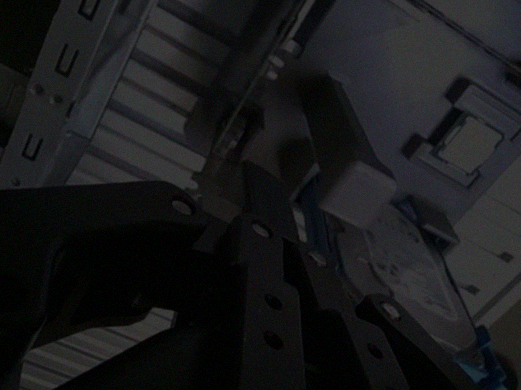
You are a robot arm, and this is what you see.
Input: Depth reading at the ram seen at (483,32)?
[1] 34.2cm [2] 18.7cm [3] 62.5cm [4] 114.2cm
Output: 1
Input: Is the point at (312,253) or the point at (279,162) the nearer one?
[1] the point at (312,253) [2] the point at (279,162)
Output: 1
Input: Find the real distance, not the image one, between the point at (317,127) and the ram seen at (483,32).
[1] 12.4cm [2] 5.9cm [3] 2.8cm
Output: 1
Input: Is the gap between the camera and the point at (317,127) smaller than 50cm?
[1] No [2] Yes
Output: 2
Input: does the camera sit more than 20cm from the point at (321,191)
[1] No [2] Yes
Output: 2
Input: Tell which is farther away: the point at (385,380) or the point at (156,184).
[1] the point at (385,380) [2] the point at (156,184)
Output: 2
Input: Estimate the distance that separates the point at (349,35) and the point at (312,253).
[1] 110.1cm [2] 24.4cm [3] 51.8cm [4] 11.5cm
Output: 2
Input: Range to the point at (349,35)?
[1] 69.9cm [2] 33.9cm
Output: 2
